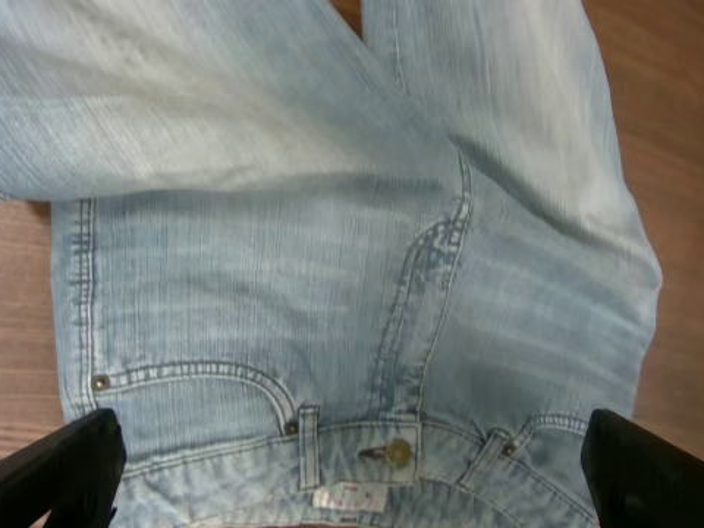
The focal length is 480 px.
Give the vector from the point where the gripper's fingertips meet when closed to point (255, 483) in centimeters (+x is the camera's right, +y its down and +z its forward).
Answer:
(-5.8, 9.7, 18.8)

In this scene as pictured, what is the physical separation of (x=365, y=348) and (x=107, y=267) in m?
0.16

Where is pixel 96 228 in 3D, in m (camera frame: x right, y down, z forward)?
(-0.138, -0.019, 0.258)

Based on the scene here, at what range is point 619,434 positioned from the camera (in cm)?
8.3

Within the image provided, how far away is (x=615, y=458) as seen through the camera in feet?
0.27

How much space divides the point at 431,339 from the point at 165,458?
17.8cm

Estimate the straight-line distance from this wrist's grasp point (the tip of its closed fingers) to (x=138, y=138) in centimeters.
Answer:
19.1

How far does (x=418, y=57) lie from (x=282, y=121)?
0.10 m

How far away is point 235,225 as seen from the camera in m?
0.28

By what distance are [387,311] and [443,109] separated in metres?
0.14

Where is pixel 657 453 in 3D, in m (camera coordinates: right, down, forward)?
(0.048, 0.030, 0.073)

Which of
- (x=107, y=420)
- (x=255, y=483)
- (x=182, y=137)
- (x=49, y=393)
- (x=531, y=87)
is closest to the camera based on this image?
(x=107, y=420)

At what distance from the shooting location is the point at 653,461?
0.238ft

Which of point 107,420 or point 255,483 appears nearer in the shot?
point 107,420

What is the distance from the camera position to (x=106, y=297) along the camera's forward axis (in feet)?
0.86

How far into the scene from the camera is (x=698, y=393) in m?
0.43

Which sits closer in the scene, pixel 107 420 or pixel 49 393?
pixel 107 420

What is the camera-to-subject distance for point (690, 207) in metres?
0.42

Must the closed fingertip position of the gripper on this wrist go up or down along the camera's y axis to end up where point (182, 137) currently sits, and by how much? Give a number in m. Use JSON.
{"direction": "up", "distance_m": 0.097}

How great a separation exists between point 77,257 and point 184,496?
14.7 cm

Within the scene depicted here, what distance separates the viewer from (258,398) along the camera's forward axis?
288 millimetres

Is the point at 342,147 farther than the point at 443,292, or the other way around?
the point at 443,292

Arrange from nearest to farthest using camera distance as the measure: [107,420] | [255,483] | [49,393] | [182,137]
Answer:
1. [107,420]
2. [182,137]
3. [49,393]
4. [255,483]

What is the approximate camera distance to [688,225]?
41.9 centimetres

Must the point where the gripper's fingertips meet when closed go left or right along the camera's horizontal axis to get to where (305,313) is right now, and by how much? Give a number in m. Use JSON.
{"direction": "left", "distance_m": 0.029}

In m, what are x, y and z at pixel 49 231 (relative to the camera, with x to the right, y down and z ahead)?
(-0.162, -0.018, 0.255)

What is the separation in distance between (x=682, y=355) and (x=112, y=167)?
473mm
